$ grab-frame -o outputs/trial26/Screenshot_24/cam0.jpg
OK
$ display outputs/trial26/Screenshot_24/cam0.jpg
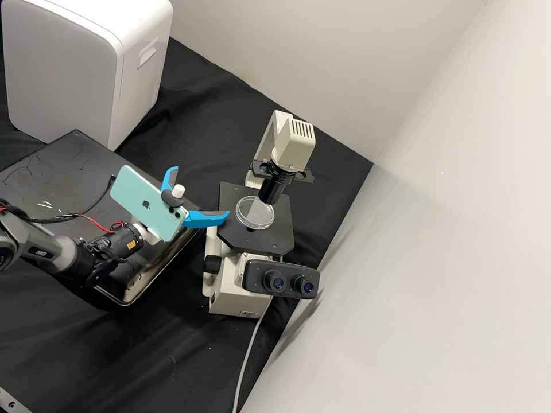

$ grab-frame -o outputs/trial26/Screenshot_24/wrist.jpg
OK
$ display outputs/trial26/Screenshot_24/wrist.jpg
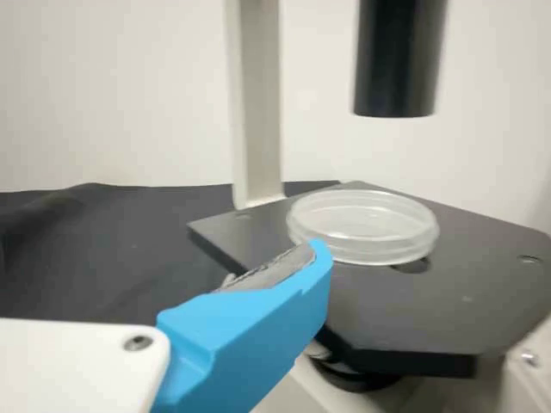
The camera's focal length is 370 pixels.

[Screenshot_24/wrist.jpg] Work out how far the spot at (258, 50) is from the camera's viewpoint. About 28.2 centimetres.
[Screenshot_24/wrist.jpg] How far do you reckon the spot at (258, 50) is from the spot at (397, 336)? About 22.4 centimetres.
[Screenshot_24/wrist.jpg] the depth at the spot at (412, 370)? About 13.9 centimetres.
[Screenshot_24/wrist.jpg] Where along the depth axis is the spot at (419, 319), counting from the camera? About 15.4 centimetres.
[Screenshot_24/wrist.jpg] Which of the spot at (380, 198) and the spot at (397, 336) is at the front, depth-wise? The spot at (397, 336).
